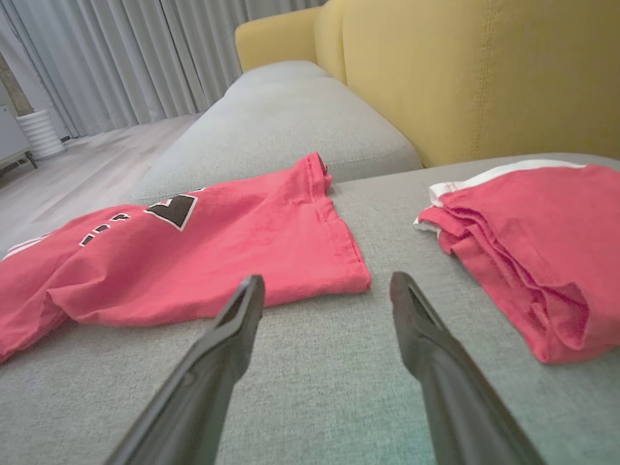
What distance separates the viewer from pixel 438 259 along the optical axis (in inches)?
8.41

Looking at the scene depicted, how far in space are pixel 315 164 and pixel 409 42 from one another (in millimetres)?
458

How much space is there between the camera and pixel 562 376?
0.13m

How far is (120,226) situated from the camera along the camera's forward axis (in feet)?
0.77

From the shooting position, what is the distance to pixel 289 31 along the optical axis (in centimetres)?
247.2

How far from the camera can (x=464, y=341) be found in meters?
0.16

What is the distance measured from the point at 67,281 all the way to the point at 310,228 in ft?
0.56

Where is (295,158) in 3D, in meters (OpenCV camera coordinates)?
(-0.025, -0.128, 0.568)

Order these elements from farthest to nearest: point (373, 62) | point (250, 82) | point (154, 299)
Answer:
point (250, 82)
point (373, 62)
point (154, 299)

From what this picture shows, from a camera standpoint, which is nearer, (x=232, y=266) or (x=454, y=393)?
(x=454, y=393)

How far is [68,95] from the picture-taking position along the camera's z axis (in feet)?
10.81

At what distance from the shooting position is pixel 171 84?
10.900ft

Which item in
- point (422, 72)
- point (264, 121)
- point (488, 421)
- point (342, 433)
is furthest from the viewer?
point (264, 121)

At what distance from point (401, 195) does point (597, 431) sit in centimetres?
23.6

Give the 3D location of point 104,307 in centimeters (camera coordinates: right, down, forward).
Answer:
(-12.8, 4.7, 19.9)

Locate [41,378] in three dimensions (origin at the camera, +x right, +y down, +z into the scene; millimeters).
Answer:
(-157, 85, 180)

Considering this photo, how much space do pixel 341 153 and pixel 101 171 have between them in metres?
2.09

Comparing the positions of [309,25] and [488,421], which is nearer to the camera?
[488,421]

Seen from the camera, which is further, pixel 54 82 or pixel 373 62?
pixel 54 82

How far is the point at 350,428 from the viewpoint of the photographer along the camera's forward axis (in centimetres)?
13.0

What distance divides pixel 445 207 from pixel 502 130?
13.59 inches

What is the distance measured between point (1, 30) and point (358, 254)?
4.21m

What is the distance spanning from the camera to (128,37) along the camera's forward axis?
3099 mm
